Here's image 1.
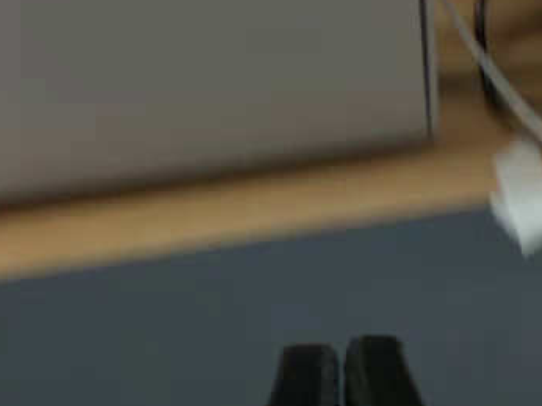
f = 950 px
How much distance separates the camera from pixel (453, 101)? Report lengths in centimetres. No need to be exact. 60
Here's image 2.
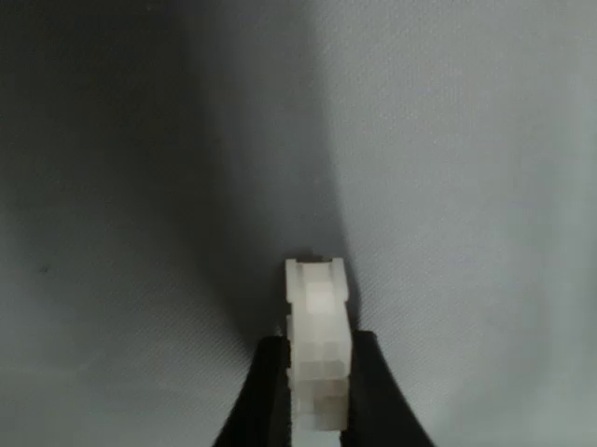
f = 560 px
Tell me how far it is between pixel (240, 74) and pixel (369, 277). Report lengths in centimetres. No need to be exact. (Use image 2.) 5
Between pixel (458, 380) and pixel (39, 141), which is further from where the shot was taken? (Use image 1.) pixel (39, 141)
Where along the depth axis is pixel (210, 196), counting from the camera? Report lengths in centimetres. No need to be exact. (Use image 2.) 10
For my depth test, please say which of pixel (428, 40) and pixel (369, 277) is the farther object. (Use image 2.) pixel (369, 277)
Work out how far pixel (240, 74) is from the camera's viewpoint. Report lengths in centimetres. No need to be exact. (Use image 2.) 9
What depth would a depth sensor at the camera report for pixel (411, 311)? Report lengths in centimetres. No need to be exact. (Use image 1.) 50
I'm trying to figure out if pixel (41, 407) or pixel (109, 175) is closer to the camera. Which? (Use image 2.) pixel (109, 175)
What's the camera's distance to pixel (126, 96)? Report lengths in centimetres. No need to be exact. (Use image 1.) 55
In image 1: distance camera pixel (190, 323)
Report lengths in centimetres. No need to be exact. 52
